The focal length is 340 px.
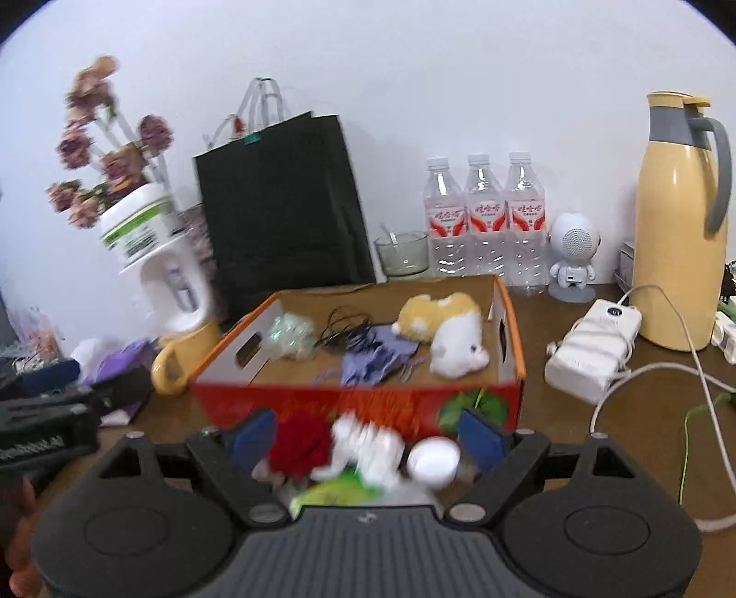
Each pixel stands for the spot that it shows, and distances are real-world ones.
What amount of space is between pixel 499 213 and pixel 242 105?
0.490 meters

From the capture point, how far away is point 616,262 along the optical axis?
47.2 centimetres

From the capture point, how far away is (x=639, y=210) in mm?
305

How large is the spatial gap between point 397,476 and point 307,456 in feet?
0.244

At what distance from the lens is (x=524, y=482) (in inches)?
2.62

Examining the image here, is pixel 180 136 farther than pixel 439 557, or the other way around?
pixel 180 136

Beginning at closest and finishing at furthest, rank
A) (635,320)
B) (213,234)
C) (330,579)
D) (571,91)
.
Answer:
(330,579), (635,320), (571,91), (213,234)

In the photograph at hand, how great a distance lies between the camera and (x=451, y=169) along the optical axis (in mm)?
479

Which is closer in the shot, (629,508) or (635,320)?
(629,508)

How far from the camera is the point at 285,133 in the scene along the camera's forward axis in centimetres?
42.1

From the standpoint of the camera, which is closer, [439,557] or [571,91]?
[439,557]

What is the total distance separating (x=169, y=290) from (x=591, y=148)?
67.1cm

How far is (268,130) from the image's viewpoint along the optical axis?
1.406ft

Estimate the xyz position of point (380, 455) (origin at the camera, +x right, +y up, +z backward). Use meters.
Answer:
(0.008, -0.089, -0.235)

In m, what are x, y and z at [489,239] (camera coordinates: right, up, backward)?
(0.179, 0.136, -0.475)

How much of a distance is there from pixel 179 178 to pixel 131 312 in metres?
0.510

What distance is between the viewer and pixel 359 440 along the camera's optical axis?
24.8cm

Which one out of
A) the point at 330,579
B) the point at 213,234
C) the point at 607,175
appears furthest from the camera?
the point at 213,234

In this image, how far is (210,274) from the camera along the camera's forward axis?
1.940 ft

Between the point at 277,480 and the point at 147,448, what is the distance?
221mm

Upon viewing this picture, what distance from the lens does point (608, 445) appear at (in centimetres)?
7.4

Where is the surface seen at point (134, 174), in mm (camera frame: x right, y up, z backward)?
(-388, 260, -425)

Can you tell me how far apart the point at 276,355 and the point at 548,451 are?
404 millimetres
